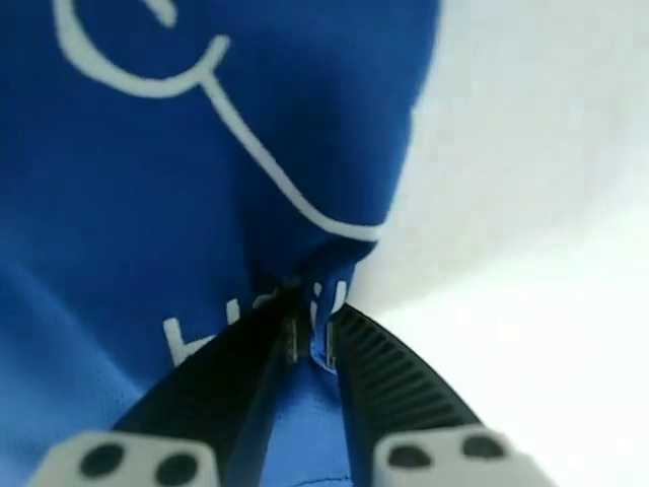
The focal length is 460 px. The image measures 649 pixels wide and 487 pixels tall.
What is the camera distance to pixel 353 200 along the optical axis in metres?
0.12

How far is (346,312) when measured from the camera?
0.12 meters

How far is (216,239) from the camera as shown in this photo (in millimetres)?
124

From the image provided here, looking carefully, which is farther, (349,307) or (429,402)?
(349,307)

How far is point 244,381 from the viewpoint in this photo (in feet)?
0.31

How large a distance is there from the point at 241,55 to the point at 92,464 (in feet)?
0.27

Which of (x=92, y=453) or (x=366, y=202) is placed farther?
(x=366, y=202)

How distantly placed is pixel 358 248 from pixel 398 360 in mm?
35

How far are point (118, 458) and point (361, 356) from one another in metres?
0.05

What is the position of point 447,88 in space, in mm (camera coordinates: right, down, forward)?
(27, -36, 107)

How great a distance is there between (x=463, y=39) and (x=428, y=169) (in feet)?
0.10

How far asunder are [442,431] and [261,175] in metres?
0.07

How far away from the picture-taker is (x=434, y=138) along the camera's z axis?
11.3 centimetres

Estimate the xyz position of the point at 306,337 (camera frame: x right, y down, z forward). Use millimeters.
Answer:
(-8, 27, 130)

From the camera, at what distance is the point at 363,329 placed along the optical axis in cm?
11.5

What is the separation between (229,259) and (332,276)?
2.9cm

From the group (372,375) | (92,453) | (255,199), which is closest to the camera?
(92,453)

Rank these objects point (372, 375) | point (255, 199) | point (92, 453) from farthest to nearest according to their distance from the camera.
point (255, 199) → point (372, 375) → point (92, 453)

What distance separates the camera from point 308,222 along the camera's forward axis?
12.4cm

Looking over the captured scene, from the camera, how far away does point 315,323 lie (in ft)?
0.43

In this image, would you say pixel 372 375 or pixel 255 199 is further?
pixel 255 199

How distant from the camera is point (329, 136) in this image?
0.11 metres

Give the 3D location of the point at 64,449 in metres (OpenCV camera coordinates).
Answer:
(-0.043, 0.033, 0.073)
